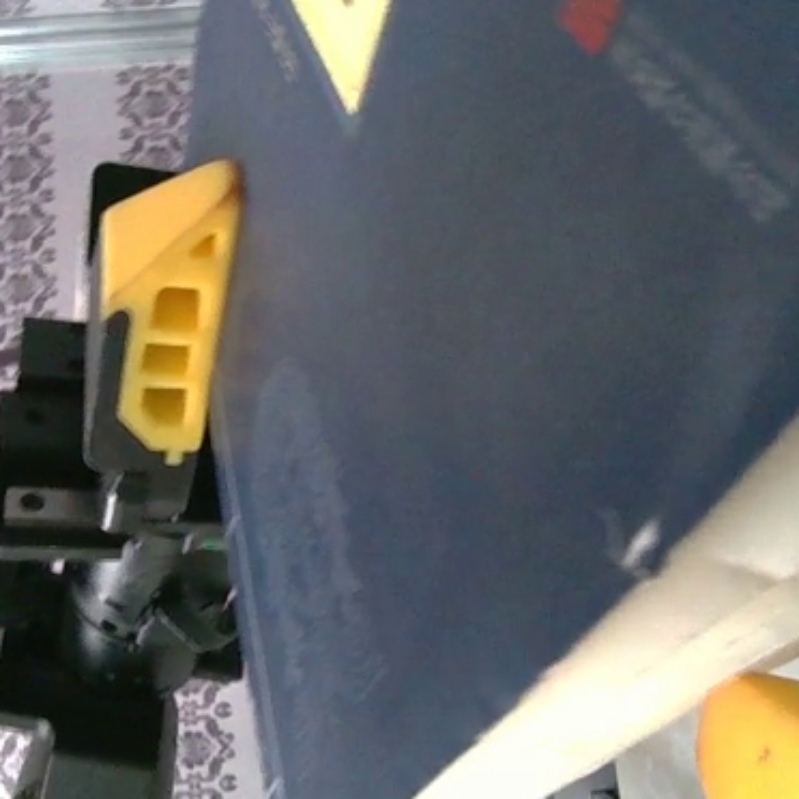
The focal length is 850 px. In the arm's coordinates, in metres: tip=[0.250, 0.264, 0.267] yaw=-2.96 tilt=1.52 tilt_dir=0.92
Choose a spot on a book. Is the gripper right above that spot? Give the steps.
Book: pixel (593, 413)
Where the gripper would land: (405, 707)
Offset right in the image ~ -0.021 m (measured parallel to the ground, though from here the point appears right of the landing spot)
Offset up in the image ~ 0.036 m
Image right, in the arm's axes = (cos(yaw), sin(yaw)) = (cos(-2.96), sin(-2.96)) = (-0.984, -0.181)
Image up, in the arm's axes = (-sin(yaw), cos(yaw)) = (0.181, -0.984)
Move = offset right * image right + offset up * image up = -0.021 * (-0.984, -0.181) + 0.036 * (0.181, -0.984) = (0.027, -0.032) m
Goal = tip + move = (0.250, 0.264) + (0.027, -0.032) = (0.277, 0.232) m
Length of the move = sqrt(0.027**2 + (-0.032)**2) = 0.042 m
Lined up (within 0.02 m)? 0.042 >= 0.02, so no
